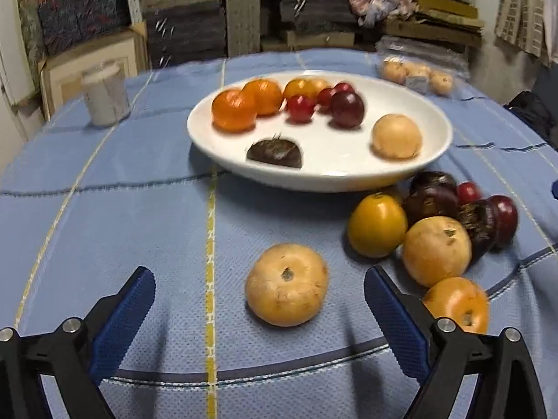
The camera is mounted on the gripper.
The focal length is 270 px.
A person facing the same way as the camera: which side of the yellow fruit at [377, 226] is the tan round fruit at [286, 283] on for them, left or right? left
If a background remover erased everything farther away than the nearer of the yellow fruit at [377, 226] and the small red tomato at [301, 107], would the yellow fruit at [377, 226] be erased? no
If a vertical crop line were drawn between the yellow fruit at [377, 226] and the tan round fruit at [286, 283], which side, right or left, should you keep to retain the yellow fruit at [377, 226]? right
